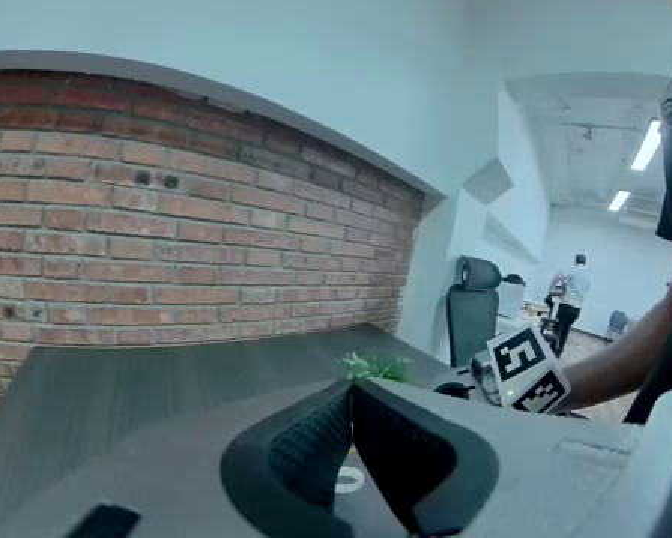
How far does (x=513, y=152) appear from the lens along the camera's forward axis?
0.914 meters

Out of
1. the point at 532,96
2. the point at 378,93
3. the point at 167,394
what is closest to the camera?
the point at 167,394

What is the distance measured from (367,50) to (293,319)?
0.929 meters

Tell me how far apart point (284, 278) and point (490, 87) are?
4.139 feet

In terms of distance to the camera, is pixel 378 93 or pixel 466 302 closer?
pixel 378 93

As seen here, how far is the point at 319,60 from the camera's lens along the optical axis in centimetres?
47.0

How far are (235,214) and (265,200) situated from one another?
0.095 meters

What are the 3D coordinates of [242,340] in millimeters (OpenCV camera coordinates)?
(-294, 225, 680)

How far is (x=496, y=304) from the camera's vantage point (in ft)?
3.521

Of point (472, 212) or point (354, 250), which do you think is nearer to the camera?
point (354, 250)

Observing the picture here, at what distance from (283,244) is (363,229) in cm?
33.6

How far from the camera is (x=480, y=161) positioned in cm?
83.1

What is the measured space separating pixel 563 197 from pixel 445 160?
463.5cm

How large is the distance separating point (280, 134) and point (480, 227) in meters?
1.123

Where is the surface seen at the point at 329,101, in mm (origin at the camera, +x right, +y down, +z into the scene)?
(-23, -450, 525)

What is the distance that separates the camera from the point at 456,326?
90.3cm

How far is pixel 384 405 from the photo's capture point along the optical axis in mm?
82

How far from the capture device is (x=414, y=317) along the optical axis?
110.1 centimetres

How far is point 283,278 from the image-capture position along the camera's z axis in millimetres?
725

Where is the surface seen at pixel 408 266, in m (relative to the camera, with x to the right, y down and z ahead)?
(0.368, -0.010, 1.118)

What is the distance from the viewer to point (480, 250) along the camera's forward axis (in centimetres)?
116.5

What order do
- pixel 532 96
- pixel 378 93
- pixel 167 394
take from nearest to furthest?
pixel 167 394
pixel 378 93
pixel 532 96
